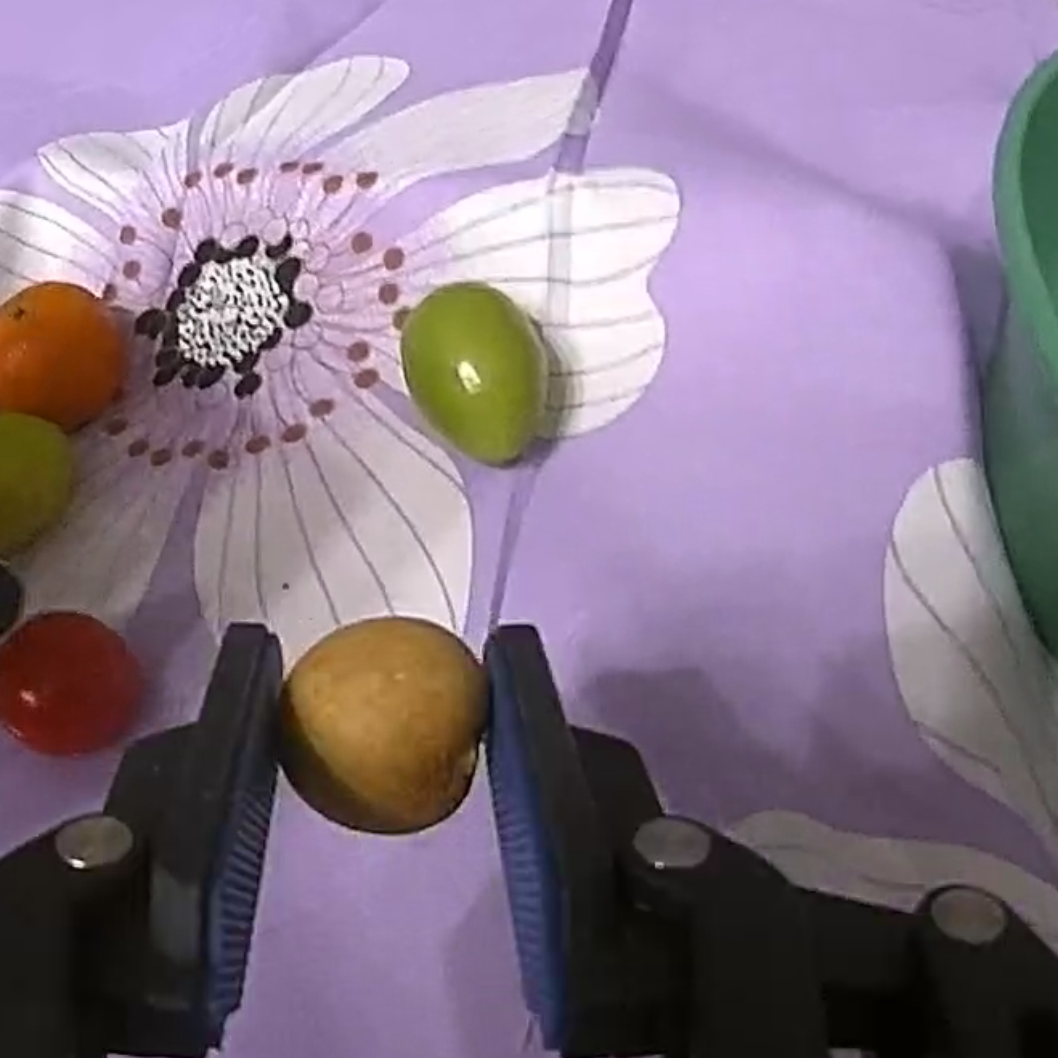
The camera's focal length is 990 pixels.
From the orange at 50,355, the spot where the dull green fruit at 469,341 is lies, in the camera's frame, 10.6 cm to the right, 0.1 cm up and 2.3 cm back.
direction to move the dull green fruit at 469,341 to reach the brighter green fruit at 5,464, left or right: left
